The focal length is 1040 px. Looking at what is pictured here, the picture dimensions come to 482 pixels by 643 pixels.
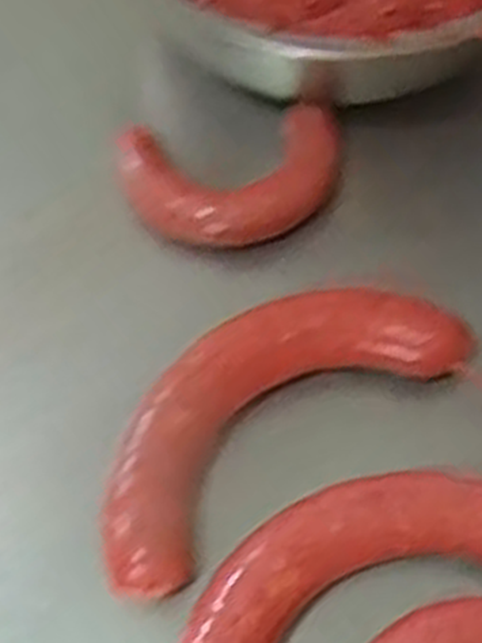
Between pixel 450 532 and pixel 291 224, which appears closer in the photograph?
pixel 450 532

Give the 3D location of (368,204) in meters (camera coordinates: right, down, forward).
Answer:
(0.086, -0.079, 0.699)

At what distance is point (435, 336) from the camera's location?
23.20 inches

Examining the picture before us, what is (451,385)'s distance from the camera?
592 millimetres

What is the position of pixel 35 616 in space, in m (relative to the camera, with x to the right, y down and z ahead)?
(-0.107, 0.155, 0.562)

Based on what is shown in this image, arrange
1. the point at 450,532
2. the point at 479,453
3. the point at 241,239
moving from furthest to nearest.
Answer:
the point at 241,239 > the point at 479,453 > the point at 450,532

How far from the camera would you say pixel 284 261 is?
67.6 centimetres

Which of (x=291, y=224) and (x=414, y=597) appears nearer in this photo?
(x=414, y=597)

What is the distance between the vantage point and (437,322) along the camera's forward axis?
0.591 m

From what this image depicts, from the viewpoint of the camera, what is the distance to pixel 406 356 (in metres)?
0.587

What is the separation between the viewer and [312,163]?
0.678m

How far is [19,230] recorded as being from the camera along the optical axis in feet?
2.211

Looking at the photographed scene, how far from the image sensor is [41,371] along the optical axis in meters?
0.631

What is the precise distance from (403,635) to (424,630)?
1.1 centimetres

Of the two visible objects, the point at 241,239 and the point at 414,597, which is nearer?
the point at 414,597

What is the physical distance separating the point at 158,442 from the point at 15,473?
3.73 inches

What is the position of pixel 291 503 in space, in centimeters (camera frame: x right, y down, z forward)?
(2.7, 9.9, 56.5)

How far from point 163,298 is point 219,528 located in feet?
0.516

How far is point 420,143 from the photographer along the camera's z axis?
71.9cm

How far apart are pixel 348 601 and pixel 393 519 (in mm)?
53

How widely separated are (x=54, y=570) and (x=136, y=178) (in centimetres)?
24.1

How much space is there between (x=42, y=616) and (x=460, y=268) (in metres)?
0.347

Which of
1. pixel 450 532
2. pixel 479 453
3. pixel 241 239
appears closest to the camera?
pixel 450 532
